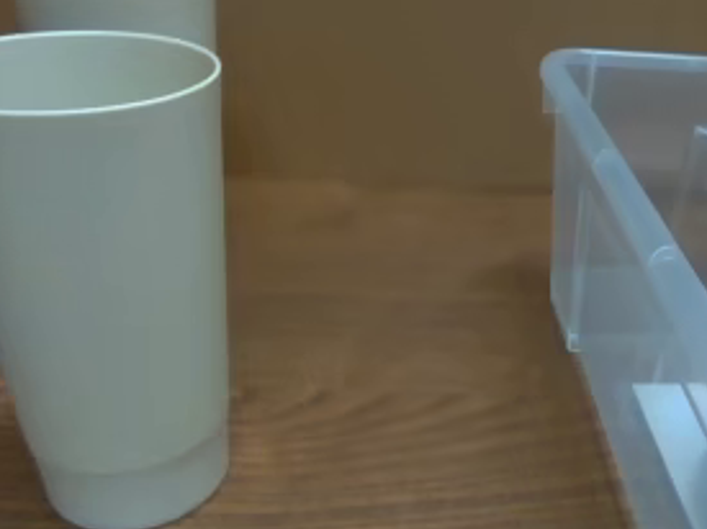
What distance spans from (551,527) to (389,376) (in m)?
0.120

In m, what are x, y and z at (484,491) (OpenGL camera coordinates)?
(0.054, -0.094, -0.339)

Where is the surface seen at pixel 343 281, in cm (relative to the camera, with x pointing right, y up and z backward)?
(-0.4, -1.0, -49.5)

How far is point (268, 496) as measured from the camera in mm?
343

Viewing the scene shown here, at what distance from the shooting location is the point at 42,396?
299 millimetres

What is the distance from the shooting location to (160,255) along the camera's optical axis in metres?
0.275

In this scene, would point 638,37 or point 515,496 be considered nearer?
point 515,496

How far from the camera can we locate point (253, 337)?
1.460 feet

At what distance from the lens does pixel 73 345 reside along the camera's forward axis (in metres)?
0.283

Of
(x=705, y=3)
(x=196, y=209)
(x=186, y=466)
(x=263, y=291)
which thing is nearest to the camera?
(x=196, y=209)

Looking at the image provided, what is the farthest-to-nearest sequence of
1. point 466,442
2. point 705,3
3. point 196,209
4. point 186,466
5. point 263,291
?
point 705,3 > point 263,291 > point 466,442 > point 186,466 > point 196,209

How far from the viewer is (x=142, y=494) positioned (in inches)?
12.66

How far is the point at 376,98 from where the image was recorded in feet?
1.942

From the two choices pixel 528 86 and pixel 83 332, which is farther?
pixel 528 86

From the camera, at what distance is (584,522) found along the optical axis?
321mm

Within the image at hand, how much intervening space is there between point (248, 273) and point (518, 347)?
0.166 m

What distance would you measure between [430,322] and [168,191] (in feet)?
0.713

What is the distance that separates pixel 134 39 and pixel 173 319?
10.1 cm

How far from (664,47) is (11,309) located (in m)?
0.445

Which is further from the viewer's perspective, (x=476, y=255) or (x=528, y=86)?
(x=528, y=86)

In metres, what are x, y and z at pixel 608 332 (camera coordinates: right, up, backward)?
(0.108, -0.029, -0.341)

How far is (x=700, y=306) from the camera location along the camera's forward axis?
21.4 cm

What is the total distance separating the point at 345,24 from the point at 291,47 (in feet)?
0.132
